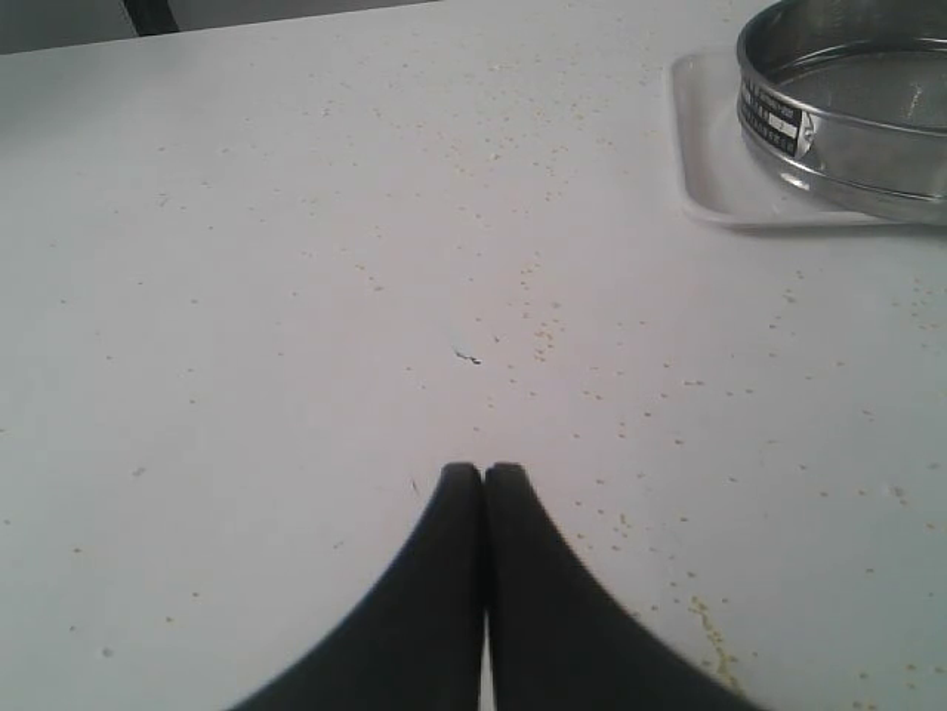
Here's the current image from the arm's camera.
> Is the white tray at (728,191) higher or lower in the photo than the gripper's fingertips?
Higher
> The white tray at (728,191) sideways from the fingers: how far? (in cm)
Right 13.9 cm
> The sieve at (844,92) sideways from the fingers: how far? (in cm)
Right 22.1 cm
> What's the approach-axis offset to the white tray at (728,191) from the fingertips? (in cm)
29.9 cm
